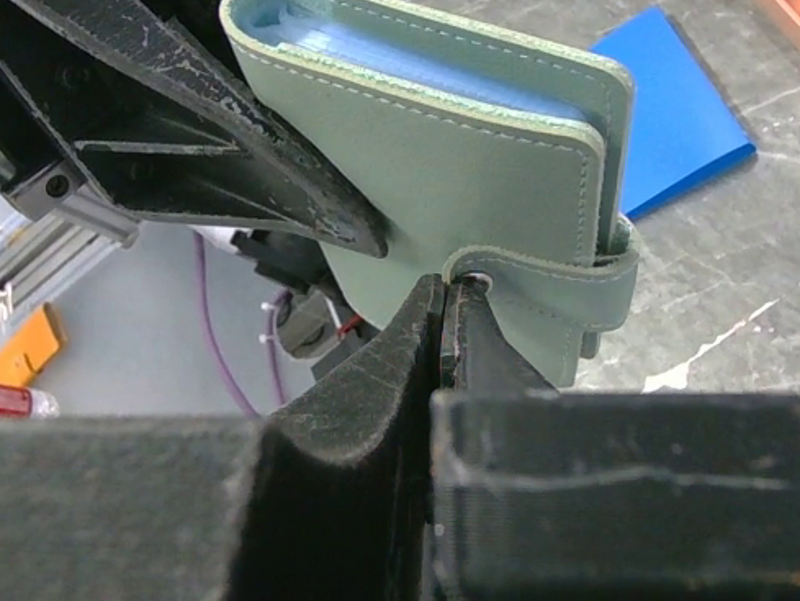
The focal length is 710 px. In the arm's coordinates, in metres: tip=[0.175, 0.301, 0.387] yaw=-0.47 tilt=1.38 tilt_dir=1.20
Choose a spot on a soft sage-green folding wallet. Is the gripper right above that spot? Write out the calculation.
Soft sage-green folding wallet: at (465, 117)
Where the gripper would land: (731, 484)
Error right in the picture ≈ 0.022 m, after correcting for the viewing angle (in raw pixels, the point is left of the landing spot)
Error up in the picture ≈ 0.014 m
Picture right, in the arm's axes = (cos(yaw), sin(yaw)) = (cos(-0.47), sin(-0.47)) = (0.892, -0.453)
Picture up, in the arm's axes = (-sin(yaw), cos(yaw)) = (0.453, 0.892)
Move = error right × picture right + error up × picture up = 0.022 × (0.892, -0.453) + 0.014 × (0.453, 0.892) = (0.026, 0.003) m
Goal = tip + move = (0.175, 0.301) + (0.026, 0.003) = (0.201, 0.304) m
Distance to move = √(0.026² + 0.003²) = 0.026 m
Lined up (within 0.02 m)? 0.026 ≥ 0.02, so no
